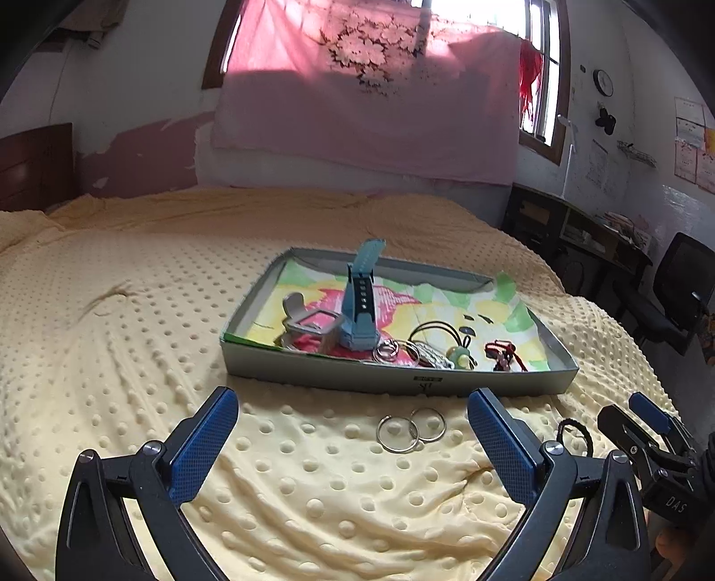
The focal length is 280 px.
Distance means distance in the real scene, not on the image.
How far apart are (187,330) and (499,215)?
1356 millimetres

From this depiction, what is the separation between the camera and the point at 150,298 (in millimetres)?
266

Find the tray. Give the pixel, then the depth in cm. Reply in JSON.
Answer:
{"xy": [393, 380], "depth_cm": 20.2}

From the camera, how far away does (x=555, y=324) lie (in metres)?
0.326

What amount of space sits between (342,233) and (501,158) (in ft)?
2.885

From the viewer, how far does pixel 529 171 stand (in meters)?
1.043

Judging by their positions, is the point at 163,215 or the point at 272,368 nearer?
the point at 272,368

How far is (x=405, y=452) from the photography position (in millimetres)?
168

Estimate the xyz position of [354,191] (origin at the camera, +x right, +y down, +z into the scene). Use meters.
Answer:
(0.005, -0.502, 1.072)

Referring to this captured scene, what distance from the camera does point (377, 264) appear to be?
41.9 centimetres

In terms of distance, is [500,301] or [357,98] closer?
[500,301]

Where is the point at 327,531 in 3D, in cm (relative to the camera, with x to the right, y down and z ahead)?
(-1.4, 12.1, 11.5)

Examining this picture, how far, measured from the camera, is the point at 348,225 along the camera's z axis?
2.732 ft

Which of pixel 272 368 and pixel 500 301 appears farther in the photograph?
pixel 500 301

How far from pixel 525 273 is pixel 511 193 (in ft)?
2.462

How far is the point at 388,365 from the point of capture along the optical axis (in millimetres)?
196

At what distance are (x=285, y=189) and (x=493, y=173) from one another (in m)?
0.915

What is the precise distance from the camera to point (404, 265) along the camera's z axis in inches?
16.57
